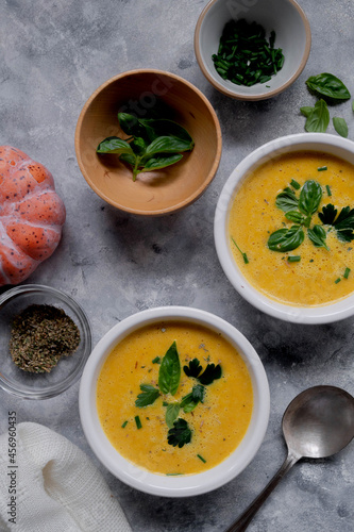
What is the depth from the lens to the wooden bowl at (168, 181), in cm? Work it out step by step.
Edge pixels: (74, 142), (221, 142)
True size parallel to the image plane ≈ 12.6 cm
Apparent size = 221 − 74 = 147 px
Focal length ≈ 1030 px
Depth = focal length × true size / apparent size = 1030 × 12.6 / 147 = 88.3 cm
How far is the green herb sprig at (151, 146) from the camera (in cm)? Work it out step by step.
Edge pixels: (117, 114), (181, 160)
True size parallel to the image plane ≈ 6.7 cm
Apparent size = √((181 − 117)² + (160 − 114)²) = 79 px
Depth = focal length × true size / apparent size = 1030 × 6.7 / 79 = 87.4 cm
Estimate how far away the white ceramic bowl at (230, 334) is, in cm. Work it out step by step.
Edge pixels: (78, 401), (269, 401)
True size parallel to the image plane ≈ 15.8 cm
Apparent size = 269 − 78 = 191 px
Depth = focal length × true size / apparent size = 1030 × 15.8 / 191 = 85.2 cm
